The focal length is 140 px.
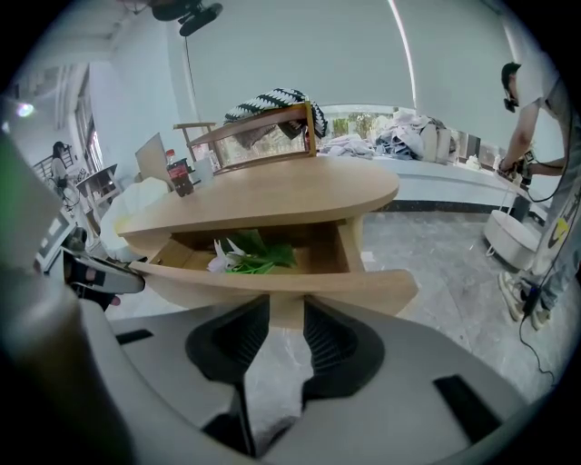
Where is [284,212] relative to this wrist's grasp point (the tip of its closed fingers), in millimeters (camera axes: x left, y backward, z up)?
(-2, -55, 75)

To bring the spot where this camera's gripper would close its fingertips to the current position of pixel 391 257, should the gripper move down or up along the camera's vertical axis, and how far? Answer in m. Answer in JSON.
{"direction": "down", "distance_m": 0.081}

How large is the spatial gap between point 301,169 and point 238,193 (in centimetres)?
19.1

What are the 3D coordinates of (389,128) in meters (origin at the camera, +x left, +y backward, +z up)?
(-0.748, -0.736, 0.753)

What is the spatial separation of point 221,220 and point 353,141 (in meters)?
0.98

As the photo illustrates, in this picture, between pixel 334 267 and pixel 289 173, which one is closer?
pixel 334 267

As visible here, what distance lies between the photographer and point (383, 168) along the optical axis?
27.2 cm

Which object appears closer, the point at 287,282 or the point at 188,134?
the point at 287,282

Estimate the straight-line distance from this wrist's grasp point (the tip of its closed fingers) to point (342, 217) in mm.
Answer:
109

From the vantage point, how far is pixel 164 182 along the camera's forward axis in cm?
104.4

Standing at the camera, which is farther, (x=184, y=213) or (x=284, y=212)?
(x=184, y=213)

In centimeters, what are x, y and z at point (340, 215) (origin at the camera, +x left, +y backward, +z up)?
(-6.1, -15.3, 1.7)

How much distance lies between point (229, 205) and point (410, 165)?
1069mm

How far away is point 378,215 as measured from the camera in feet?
2.91

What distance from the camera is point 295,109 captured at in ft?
1.48

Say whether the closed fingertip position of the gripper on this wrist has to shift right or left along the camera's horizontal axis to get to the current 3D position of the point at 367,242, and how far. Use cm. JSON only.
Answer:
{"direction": "right", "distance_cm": 44.5}

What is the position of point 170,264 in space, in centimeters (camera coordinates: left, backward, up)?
(24.6, -22.9, -7.1)

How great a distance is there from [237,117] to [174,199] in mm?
424

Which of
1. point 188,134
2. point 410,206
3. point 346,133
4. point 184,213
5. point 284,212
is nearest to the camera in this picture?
point 284,212

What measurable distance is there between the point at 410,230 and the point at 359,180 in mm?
818

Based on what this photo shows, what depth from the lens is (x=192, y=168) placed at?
57.6 centimetres

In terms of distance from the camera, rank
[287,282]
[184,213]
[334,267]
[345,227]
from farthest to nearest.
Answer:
[184,213], [334,267], [345,227], [287,282]

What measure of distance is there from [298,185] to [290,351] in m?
0.49

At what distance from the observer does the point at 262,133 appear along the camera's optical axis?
31.13 inches

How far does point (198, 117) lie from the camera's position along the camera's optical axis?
34.83 inches

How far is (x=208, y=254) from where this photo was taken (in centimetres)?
28.3

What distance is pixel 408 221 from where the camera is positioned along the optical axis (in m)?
0.78
